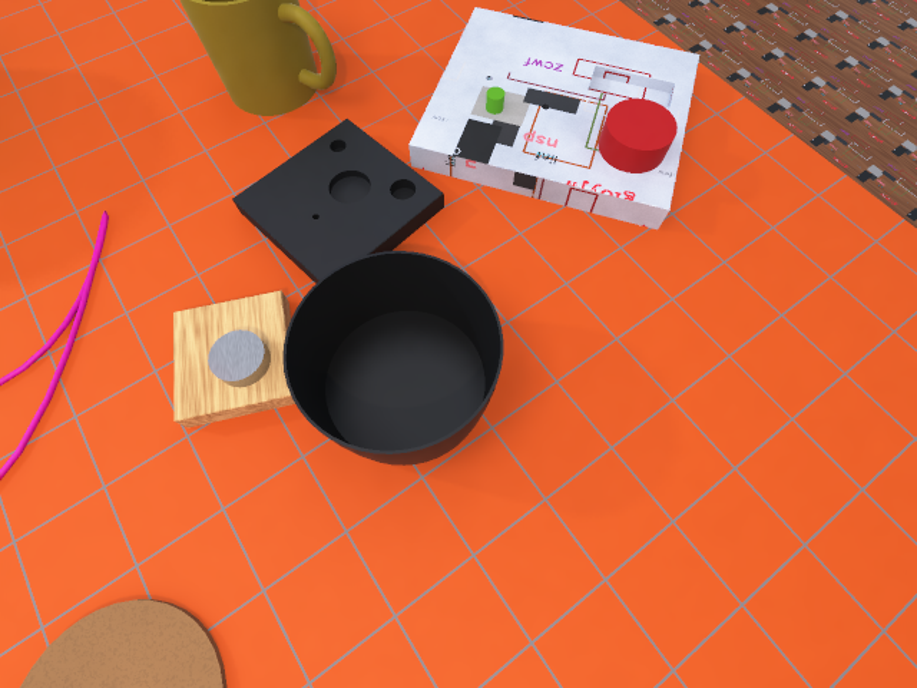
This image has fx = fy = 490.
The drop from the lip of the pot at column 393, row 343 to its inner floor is 5.4 cm.
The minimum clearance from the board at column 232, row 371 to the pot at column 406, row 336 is 1.2 cm.
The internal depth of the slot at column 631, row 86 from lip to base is 0.8 cm.
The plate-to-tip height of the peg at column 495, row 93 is 1.2 cm.
